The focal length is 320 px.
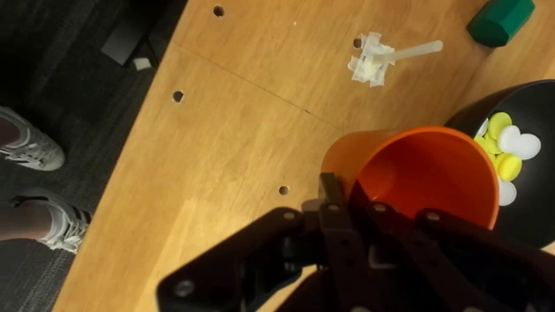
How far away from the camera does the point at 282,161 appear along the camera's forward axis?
313mm

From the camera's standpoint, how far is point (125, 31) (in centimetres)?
83.5

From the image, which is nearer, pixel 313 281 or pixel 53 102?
pixel 313 281

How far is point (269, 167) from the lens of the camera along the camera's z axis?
312 millimetres

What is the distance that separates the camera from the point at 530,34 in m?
0.34

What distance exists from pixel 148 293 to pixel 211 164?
0.466 ft

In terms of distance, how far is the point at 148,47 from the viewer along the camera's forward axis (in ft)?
2.87

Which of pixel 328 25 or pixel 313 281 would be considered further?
pixel 328 25

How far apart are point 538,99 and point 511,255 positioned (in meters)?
0.31

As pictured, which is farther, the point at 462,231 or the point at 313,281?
the point at 462,231

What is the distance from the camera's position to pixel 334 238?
0.328ft

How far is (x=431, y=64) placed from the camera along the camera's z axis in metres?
0.33

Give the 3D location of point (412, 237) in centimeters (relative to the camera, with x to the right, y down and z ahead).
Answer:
(4.3, 2.5, 10.1)

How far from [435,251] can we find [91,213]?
1.08 meters

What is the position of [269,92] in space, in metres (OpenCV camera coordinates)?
(-0.008, -0.061, 0.296)

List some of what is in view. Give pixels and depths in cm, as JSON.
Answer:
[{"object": "bowl", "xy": [529, 193], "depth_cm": 36.8}]

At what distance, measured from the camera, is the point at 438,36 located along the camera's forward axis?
321 millimetres

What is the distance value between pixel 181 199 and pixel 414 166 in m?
0.20
